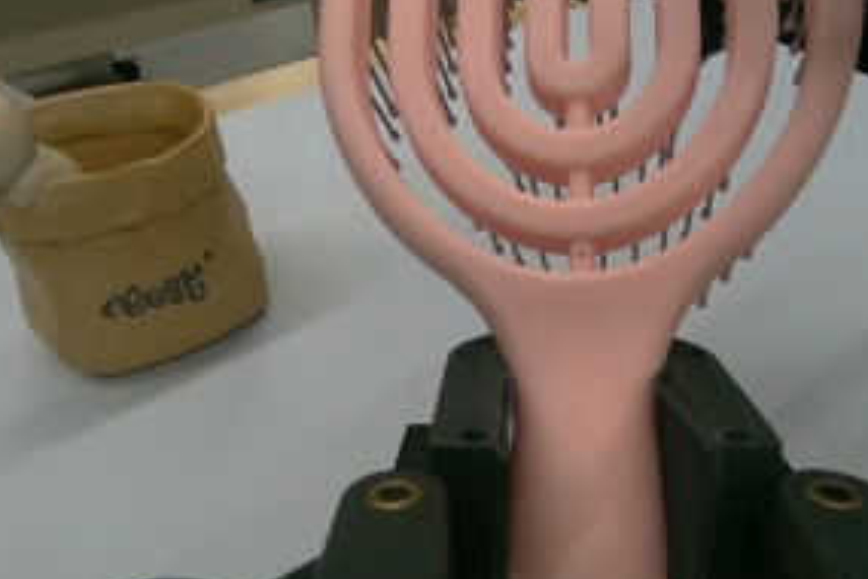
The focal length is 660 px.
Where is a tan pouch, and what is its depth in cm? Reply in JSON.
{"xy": [129, 248], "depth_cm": 20.9}
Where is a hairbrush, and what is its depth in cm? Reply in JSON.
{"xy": [592, 223], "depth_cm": 7.8}
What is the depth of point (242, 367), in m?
0.245
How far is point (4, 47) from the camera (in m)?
1.123
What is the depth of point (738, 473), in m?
0.067
